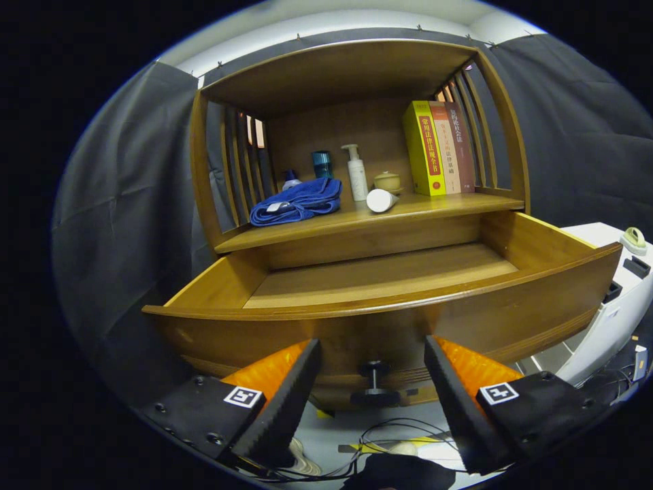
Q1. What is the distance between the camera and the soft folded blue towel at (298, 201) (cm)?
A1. Roughly 43.9 centimeters from the viewpoint.

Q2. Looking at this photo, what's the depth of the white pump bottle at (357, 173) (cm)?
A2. Close to 59.1 centimeters.

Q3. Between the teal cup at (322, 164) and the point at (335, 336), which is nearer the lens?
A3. It's the point at (335, 336).

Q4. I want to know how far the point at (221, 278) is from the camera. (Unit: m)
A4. Maybe 0.355 meters.

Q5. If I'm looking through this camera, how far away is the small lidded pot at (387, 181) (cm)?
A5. Maybe 54.6 centimeters.

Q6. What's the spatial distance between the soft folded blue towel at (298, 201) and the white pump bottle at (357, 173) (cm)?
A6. Best guess: 24.3 centimeters.

